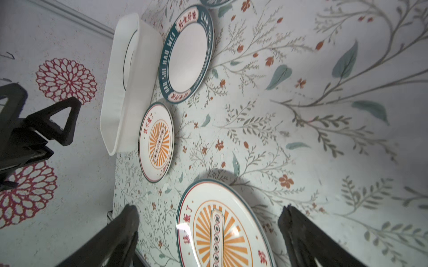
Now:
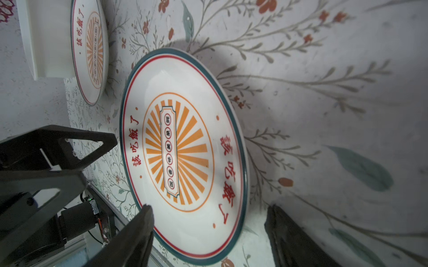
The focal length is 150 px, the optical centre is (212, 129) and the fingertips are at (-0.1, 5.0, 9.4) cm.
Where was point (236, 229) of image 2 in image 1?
out of view
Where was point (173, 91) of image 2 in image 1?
[223, 203]
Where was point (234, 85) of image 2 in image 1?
[266, 217]
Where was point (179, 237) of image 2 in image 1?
out of view
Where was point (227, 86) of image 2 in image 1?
[261, 215]
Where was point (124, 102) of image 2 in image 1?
[184, 196]
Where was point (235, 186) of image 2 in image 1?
out of view
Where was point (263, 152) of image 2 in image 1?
[286, 266]
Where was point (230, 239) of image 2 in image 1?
out of view
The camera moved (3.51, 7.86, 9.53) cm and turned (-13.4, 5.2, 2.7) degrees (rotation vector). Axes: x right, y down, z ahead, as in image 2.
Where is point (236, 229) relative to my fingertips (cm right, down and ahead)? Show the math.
Match in image 1: out of view, so can't triangulate
Depth by eye: about 9.7 cm
Right of the camera: about 1.6 cm
Down from the camera: about 6.1 cm
From the fingertips = (right, down, depth) - fingertips = (1.6, 6.1, 9.7) - (-0.1, 5.0, 9.4) = (1.7, 1.1, 0.3) cm
Would the fingertips close on that exact spot? maybe
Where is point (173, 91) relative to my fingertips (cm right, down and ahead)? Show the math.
Match in image 1: (223, 203)
Lens distortion: small, but non-square pixels can throw off triangulation
Depth by eye: about 13.6 cm
Right of the camera: about -3.6 cm
Down from the camera: about -3.3 cm
From the fingertips = (right, down, depth) - fingertips = (-3.6, -3.3, 13.6) - (-0.1, 5.0, 9.4) = (-3.5, -8.3, 4.2) cm
Would the fingertips close on that exact spot? no
